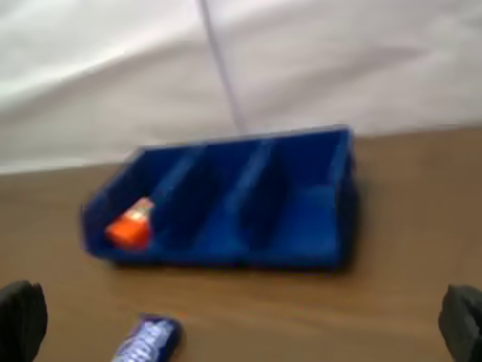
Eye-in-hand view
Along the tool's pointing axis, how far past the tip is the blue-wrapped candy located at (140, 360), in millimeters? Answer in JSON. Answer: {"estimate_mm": 153}
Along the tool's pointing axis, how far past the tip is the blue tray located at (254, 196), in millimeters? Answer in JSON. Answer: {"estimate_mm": 295}
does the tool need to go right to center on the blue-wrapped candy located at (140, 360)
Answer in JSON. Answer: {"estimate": false}
